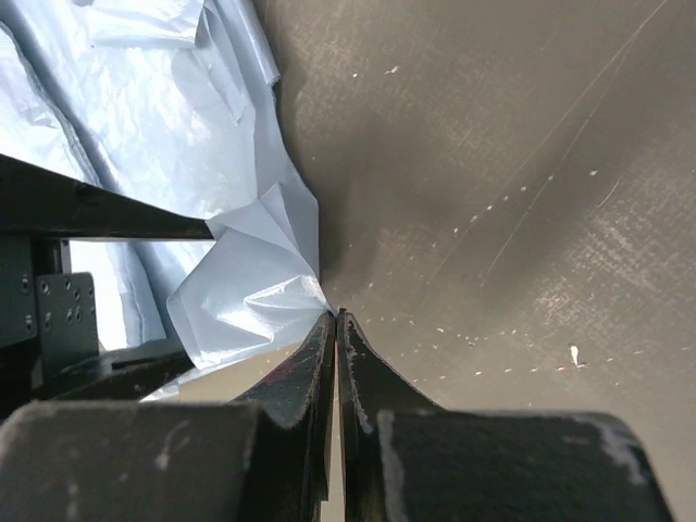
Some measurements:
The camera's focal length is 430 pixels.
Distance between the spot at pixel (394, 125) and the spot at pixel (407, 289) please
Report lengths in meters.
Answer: approx 0.09 meters
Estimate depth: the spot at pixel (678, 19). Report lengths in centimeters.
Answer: Close to 15 centimeters.
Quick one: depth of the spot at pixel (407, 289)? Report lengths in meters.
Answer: Approximately 0.23 meters.
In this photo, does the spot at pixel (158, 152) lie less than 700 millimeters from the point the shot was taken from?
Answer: Yes.
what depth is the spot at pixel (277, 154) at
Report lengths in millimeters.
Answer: I'd say 235 millimeters.
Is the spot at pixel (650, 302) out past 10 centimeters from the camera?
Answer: Yes.
